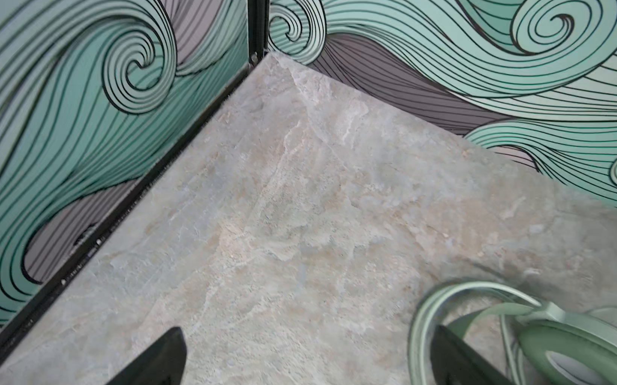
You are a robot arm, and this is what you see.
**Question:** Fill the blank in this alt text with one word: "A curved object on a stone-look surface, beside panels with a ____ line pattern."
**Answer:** swirling

**Question:** What's the depth of the spot at (272, 187) in this frame?
**Answer:** 35.6 centimeters.

**Question:** What's the spatial distance between the spot at pixel (420, 334) and the spot at (272, 187)?
**Answer:** 25.0 centimeters.

**Question:** How far is the spot at pixel (420, 334) from where the picture was taken?
**Answer:** 29.7 centimeters.

**Question:** I'm trying to figure out if the spot at (10, 34) or the spot at (103, 268) is closer to the camera. Which?
**Answer:** The spot at (10, 34).

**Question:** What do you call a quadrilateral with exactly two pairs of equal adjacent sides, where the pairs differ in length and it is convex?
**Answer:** A kite

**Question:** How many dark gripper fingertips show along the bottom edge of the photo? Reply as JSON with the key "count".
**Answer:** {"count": 2}

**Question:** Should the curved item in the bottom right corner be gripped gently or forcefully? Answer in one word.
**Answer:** Gently

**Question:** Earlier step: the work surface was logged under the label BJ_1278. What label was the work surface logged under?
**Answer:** The work surface was logged under the label BJ_1278.

